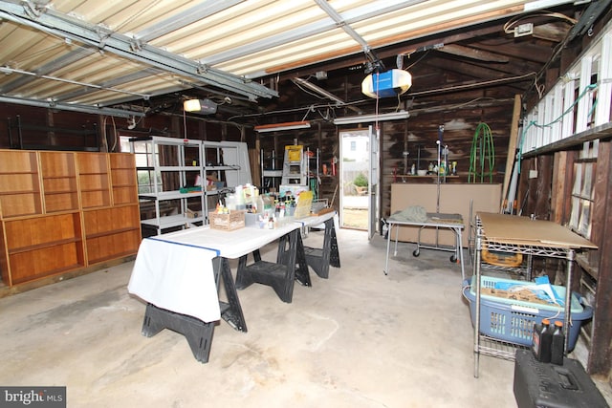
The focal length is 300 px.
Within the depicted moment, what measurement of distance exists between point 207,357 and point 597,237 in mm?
2957

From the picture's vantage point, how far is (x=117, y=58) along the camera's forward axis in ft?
9.05

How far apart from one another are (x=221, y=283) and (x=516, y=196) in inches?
182

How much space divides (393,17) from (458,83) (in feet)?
12.2

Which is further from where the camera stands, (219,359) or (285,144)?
(285,144)

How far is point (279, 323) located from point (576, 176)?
304 centimetres

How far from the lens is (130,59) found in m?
2.53

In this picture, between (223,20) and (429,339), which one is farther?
(429,339)

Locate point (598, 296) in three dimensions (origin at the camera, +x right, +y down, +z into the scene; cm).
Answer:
(190, 60, 194)

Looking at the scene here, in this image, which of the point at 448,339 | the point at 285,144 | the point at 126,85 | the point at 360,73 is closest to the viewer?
the point at 448,339

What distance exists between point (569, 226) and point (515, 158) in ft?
7.76

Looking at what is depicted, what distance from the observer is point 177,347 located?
2.47m

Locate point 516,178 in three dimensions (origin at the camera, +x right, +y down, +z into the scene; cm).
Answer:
(322, -39, 455)

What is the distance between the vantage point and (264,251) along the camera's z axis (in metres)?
5.19

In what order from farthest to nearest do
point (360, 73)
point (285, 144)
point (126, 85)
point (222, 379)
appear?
point (285, 144) > point (360, 73) > point (126, 85) > point (222, 379)

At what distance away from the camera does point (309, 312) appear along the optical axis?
3.02 metres

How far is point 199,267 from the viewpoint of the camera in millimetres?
2160

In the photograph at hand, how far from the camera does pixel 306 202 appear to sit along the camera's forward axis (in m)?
3.71

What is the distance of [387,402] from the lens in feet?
6.12

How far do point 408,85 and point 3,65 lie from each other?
154 inches

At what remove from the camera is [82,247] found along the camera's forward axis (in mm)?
4246

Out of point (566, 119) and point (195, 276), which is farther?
point (566, 119)

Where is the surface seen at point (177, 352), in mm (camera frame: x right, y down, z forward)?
(-1037, 1196, 2406)
